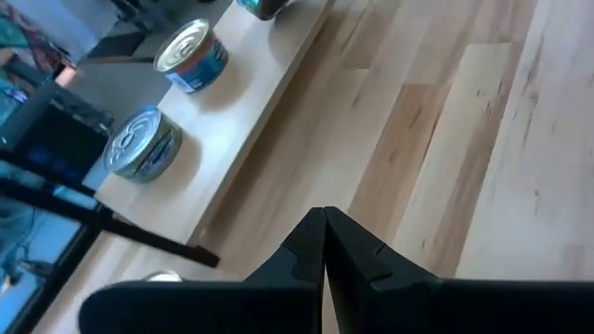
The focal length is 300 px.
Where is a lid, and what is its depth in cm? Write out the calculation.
Pixel: (182, 44)
Edge pixels: (155, 67), (208, 22)
Apparent size = √((208 - 155)² + (67 - 22)²) = 70 px
Real size ≈ 8.6 cm
Depth = focal length · real size / apparent size = 300 · 8.6 / 70 = 36.9 cm
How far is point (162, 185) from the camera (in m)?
0.316
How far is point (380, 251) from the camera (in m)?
0.070
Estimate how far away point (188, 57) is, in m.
0.346
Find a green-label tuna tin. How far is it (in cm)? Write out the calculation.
Pixel: (145, 142)
Edge pixels: (116, 174), (169, 120)
Apparent size = √((169 - 116)² + (174 - 120)²) = 76 px
Real size ≈ 7.8 cm
Depth = focal length · real size / apparent size = 300 · 7.8 / 76 = 30.8 cm
